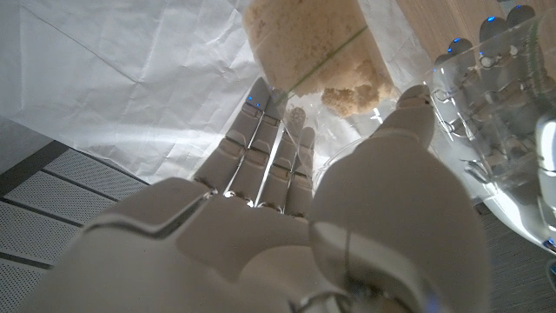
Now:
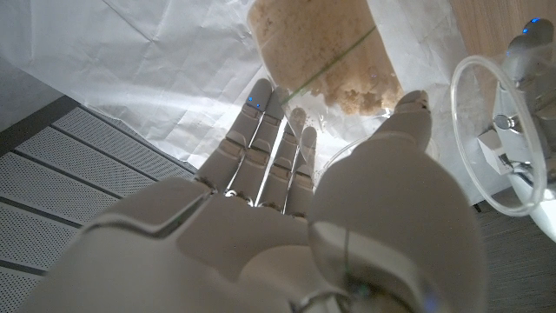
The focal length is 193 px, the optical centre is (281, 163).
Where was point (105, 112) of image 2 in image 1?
[94, 153]
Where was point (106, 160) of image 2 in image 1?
[98, 199]
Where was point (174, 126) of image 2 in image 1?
[163, 160]
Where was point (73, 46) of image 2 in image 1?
[62, 94]
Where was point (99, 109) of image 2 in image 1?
[88, 151]
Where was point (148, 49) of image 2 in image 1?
[134, 91]
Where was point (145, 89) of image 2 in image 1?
[133, 127]
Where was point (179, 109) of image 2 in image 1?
[167, 143]
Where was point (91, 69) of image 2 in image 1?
[80, 114]
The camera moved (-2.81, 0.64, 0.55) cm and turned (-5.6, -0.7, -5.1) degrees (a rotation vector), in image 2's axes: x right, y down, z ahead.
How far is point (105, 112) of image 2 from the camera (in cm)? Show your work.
Same point in image 1: (94, 153)
Lens distortion: small
Without the rotation = (94, 153) rotated by (5.6, 0.7, 5.1) degrees = (98, 118)
Parallax in x = 98 − 105 = -7 px, too small to triangulate
Estimated depth ≈ 63.5 cm
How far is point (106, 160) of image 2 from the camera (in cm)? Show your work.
Same point in image 1: (98, 199)
Lens distortion: small
Without the rotation = (98, 199) rotated by (5.6, 0.7, 5.1) degrees = (102, 164)
Parallax in x = 102 − 106 = -4 px, too small to triangulate
Estimated depth ≈ 114.0 cm
